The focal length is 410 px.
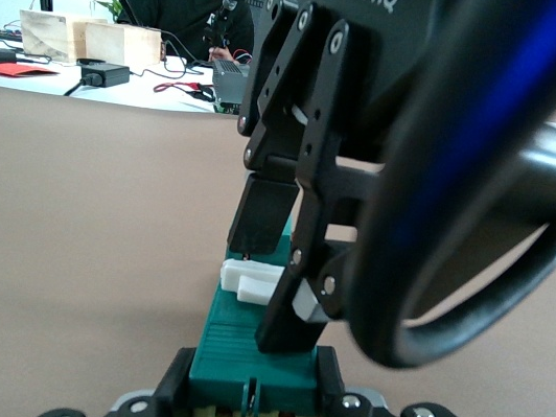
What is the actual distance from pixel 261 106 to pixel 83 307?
0.423 feet

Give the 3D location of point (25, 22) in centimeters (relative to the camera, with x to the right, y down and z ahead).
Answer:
(-57.2, -42.2, 92.5)

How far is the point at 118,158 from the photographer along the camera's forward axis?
0.385 m

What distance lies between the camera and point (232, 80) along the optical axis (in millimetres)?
704

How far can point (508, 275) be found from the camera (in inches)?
3.66

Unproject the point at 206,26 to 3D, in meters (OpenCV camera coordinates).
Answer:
(-0.303, -0.769, 1.726)

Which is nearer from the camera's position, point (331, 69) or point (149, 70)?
point (331, 69)

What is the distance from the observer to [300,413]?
0.127 metres

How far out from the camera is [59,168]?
34.0 cm

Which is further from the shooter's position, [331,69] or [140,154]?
[140,154]

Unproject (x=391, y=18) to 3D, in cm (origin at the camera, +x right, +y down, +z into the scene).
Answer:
(2.5, -4.3, 9.1)

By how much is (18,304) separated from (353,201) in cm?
16.6

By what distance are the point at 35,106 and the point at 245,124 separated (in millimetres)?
472

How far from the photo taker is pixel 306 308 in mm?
118

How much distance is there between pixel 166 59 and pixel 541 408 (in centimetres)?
128.6

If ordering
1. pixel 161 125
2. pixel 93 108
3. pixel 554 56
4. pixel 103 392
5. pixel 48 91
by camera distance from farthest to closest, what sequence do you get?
1. pixel 48 91
2. pixel 93 108
3. pixel 161 125
4. pixel 103 392
5. pixel 554 56

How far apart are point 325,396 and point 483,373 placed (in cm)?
10.7

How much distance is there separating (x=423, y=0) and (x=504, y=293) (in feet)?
0.216

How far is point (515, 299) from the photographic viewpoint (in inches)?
3.56

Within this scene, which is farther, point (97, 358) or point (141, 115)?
point (141, 115)

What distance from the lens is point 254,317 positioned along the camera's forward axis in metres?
0.151

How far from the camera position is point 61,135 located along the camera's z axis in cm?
42.5

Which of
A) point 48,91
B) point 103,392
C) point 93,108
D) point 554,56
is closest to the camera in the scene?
point 554,56
